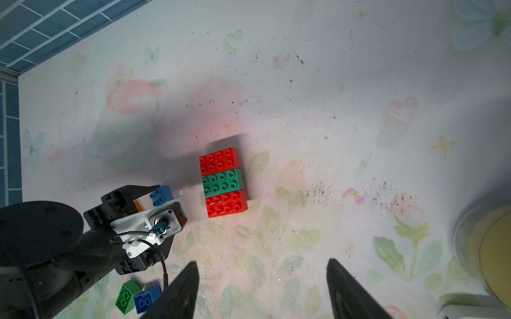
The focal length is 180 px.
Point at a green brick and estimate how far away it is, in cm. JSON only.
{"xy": [224, 182], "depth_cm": 28.8}
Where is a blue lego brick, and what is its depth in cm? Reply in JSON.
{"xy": [160, 196], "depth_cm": 33.7}
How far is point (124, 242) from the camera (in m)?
0.228
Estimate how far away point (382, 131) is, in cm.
26.0
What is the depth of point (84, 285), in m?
0.207
